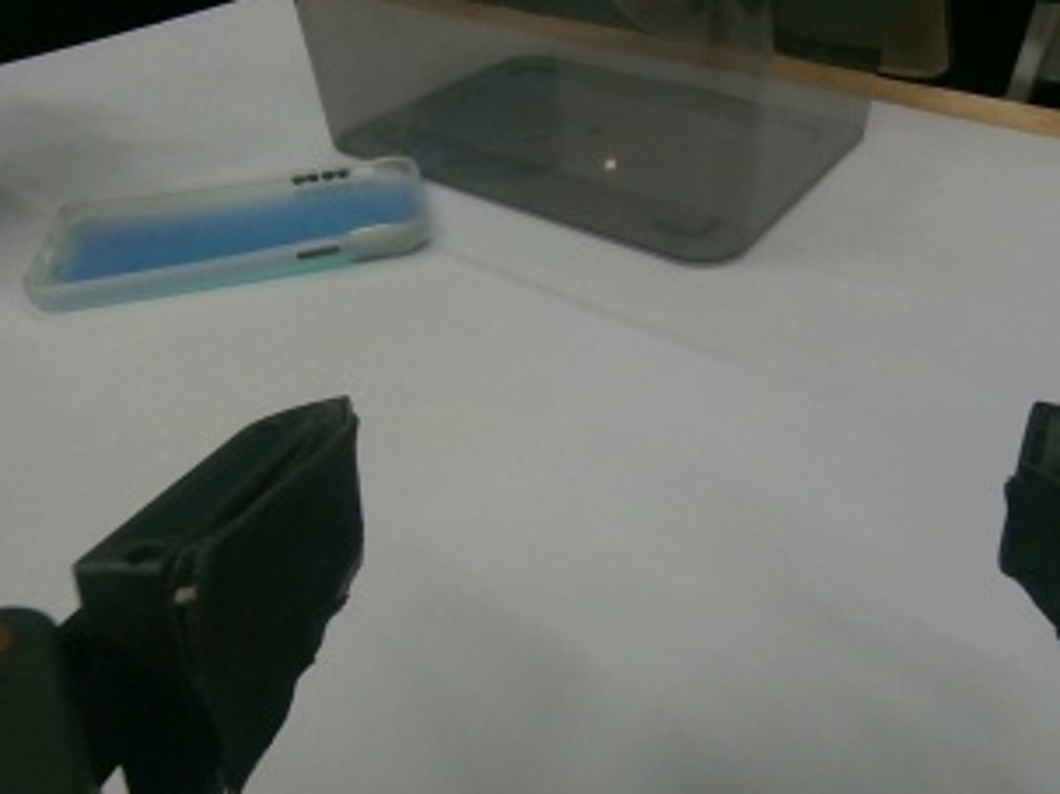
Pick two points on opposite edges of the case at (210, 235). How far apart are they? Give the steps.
Physical size ~ 15.3 cm
Edge pixels: (32, 263), (423, 203)
Size in pixels = sqrt((423 - 32)**2 + (263 - 203)**2) = 396 px
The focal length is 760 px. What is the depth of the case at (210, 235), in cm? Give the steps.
Distance = focal length * physical size / size in pixels = 760 * 15.3 / 396 = 29.4 cm
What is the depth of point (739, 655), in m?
0.17
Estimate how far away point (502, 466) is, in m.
0.21
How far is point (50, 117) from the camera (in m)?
0.42
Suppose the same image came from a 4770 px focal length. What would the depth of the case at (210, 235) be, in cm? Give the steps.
Distance = focal length * physical size / size in pixels = 4770 * 15.3 / 396 = 184.3 cm
